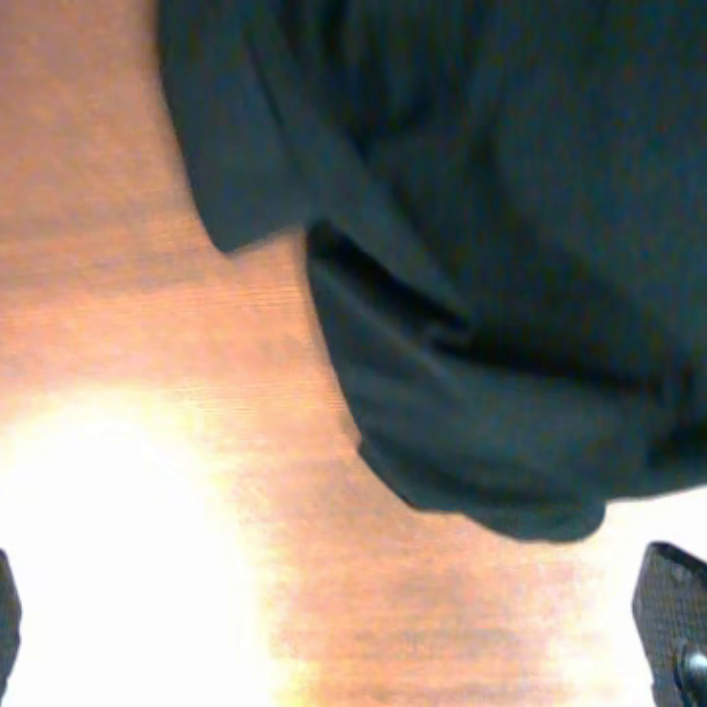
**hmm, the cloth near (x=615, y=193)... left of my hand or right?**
It's right for the cloth near (x=615, y=193).

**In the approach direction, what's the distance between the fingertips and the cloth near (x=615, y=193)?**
It's 8.7 inches.

